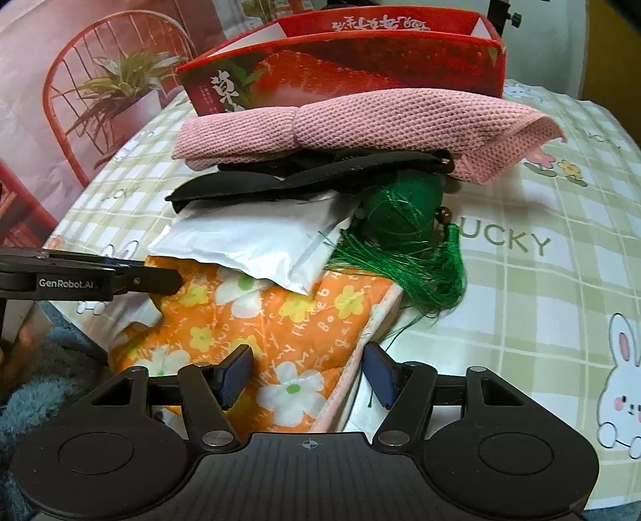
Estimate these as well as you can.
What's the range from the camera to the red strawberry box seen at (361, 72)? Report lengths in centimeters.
Roughly 18.2 cm.

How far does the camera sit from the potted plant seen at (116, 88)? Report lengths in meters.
Roughly 0.478 m.

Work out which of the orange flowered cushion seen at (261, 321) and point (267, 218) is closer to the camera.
The orange flowered cushion seen at (261, 321).

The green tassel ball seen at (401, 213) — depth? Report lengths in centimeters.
Roughly 16.0 cm.

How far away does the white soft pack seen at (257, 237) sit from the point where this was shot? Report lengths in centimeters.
Roughly 19.7 cm.

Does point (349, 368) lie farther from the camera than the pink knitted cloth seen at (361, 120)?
No.

